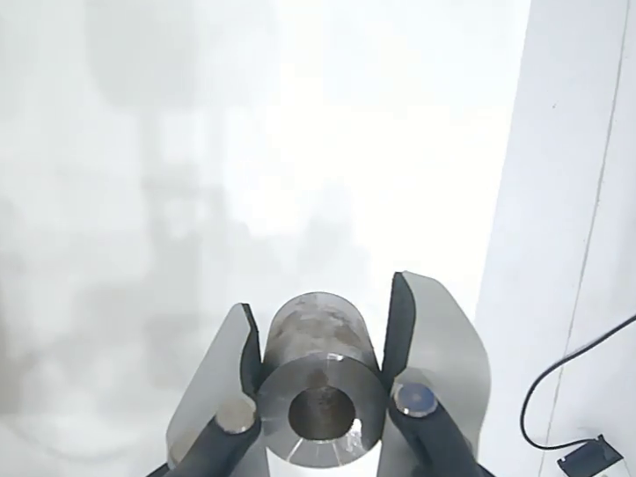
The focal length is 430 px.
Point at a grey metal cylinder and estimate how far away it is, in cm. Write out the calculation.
Pixel: (321, 399)
Edge pixels: (263, 380), (380, 380)
Size in pixels = 380 - 263 = 117 px
Real size ≈ 2.8 cm
Distance from the camera = focal length * real size / size in pixels = 430 * 2.8 / 117 = 10.3 cm
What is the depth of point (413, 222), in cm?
19.6
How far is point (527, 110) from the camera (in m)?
0.729
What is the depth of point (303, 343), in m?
0.106
